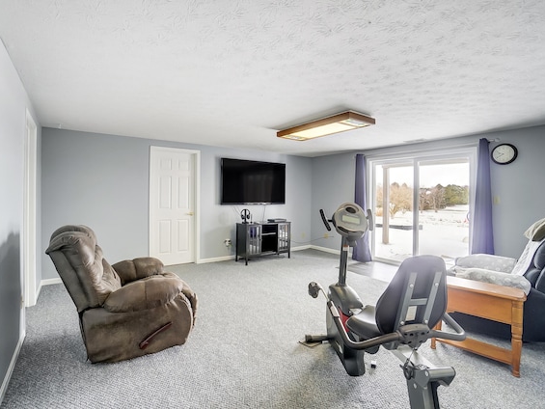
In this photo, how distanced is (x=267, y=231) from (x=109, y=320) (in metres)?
3.84

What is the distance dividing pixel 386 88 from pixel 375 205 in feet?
11.8

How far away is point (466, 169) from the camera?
4.50 m

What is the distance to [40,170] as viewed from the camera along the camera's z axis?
3.88m

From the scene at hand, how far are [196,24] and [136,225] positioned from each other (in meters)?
3.82

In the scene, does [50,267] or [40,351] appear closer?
[40,351]

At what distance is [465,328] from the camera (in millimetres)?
2718

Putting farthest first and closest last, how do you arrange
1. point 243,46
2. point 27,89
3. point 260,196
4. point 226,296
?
1. point 260,196
2. point 226,296
3. point 27,89
4. point 243,46

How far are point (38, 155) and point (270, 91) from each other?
125 inches

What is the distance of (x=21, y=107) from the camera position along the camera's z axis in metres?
2.39

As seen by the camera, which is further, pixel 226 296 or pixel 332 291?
pixel 226 296

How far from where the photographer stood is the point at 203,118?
346cm

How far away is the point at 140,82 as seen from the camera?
2385 millimetres

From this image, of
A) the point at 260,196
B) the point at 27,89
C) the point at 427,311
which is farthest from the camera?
the point at 260,196

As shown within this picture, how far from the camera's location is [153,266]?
305cm

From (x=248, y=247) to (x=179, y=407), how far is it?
11.7 ft

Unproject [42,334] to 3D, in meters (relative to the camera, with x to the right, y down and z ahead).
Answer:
(-2.10, 1.18, 2.59)

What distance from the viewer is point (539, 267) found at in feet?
8.14

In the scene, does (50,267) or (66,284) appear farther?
(50,267)

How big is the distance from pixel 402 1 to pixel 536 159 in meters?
3.72

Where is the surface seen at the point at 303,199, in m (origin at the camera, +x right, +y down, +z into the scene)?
(0.75, -0.13, 6.87)

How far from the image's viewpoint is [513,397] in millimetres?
1821

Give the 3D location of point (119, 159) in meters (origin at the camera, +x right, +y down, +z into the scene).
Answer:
(-2.44, -0.71, 4.50)
